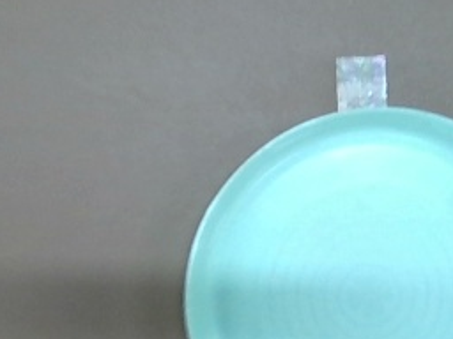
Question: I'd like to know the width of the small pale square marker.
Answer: 2.4 centimetres.

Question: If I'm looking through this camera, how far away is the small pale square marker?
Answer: 33.5 centimetres.

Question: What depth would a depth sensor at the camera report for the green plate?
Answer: 34.7 centimetres.

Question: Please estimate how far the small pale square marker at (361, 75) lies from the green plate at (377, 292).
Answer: 10.8 centimetres.

